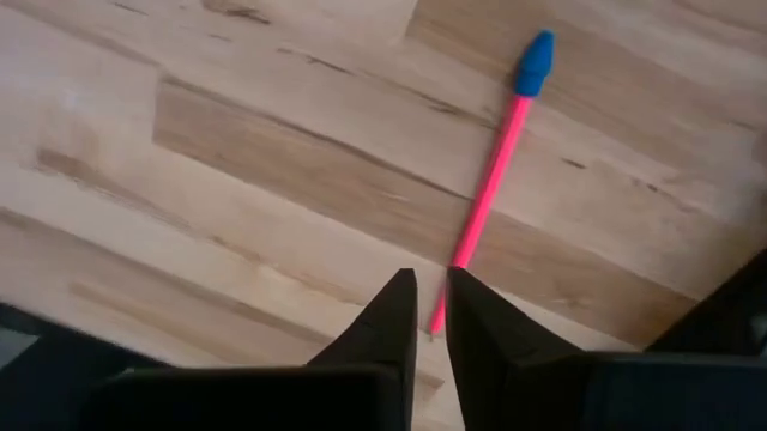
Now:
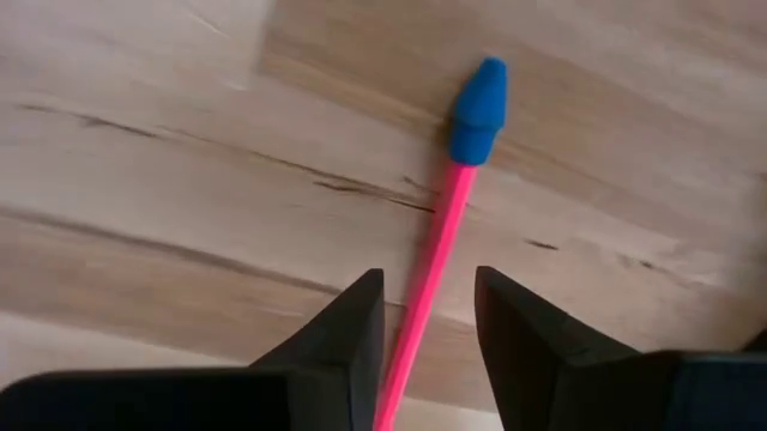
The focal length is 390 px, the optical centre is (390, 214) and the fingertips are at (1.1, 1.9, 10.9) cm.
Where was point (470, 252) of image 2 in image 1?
[523, 164]
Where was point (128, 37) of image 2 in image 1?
[341, 12]
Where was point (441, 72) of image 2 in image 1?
[514, 39]
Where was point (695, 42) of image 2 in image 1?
[685, 22]
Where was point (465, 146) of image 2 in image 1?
[523, 86]
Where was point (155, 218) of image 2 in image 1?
[334, 123]
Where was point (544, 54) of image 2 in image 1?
[581, 29]
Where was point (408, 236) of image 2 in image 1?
[482, 147]
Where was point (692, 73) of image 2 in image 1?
[681, 44]
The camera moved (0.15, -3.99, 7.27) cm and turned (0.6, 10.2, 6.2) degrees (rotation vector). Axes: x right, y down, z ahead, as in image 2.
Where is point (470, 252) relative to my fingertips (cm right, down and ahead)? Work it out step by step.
Same point in image 1: (523, 164)
Lens distortion: small
With the camera's turn undone = (523, 164) rotated by (-0.6, -10.2, -6.2) degrees = (444, 160)
Parallax in y = 160 - 252 = -92 px
Pixels from centre = 160 - 214 = -54 px
Depth = (focal length * move down - pixels from centre * move ahead) / parallax = (390 * (-3.99) - (-54) * 7.27) / (-92) = (-1556.1 - (-392.58)) / (-92) = -1163.52 / (-92) = 12.6 cm
Right of the camera = (x - centre x) * depth / focal length = (470 - 390) * 12.6 / 390 = 2.6 cm
Down from the camera = (y - centre y) * depth / focal length = (252 - 214) * 12.6 / 390 = 1.2 cm
From the fingertips = (right, down, depth) - fingertips = (2.6, 1.2, 12.6) - (1.1, 1.9, 10.9) = (1.5, -0.7, 1.7) cm
If I closed now, would that point be between the fingertips? no
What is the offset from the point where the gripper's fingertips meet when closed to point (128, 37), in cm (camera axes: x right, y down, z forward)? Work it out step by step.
Same point in image 1: (341, 12)
Lens distortion: small
With the camera's turn undone = (341, 12) rotated by (-0.6, -10.2, -6.2) degrees = (246, 19)
Parallax in x = 246 - 128 = 118 px
Pixels from centre = 246 - 390 = -144 px
Depth = (focal length * move right - pixels from centre * move ahead) / parallax = (390 * 0.15 - (-144) * 7.27) / 118 = (58.5 - (-1046.88)) / 118 = 1105.38 / 118 = 9.4 cm
Right of the camera = (x - centre x) * depth / focal length = (128 - 390) * 9.4 / 390 = -6.3 cm
Down from the camera = (y - centre y) * depth / focal length = (37 - 214) * 9.4 / 390 = -4.3 cm
From the fingertips = (right, down, depth) - fingertips = (-6.3, -4.3, 9.4) - (1.1, 1.9, 10.9) = (-7.4, -6.2, -1.5) cm
If I closed now, would that point be between the fingertips? no
